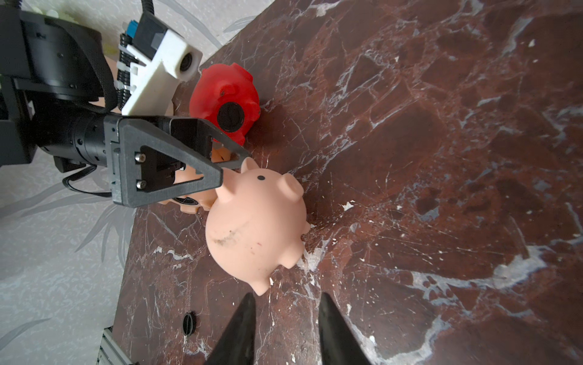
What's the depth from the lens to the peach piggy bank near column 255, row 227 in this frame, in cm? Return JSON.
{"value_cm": 18.1}

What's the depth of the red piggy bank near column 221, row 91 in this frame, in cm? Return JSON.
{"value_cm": 28.8}

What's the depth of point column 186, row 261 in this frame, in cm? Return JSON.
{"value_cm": 41.9}

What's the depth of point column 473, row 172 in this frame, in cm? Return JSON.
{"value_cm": 17.4}

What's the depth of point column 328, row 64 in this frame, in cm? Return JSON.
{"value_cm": 29.4}

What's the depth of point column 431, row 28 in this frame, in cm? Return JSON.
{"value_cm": 21.7}

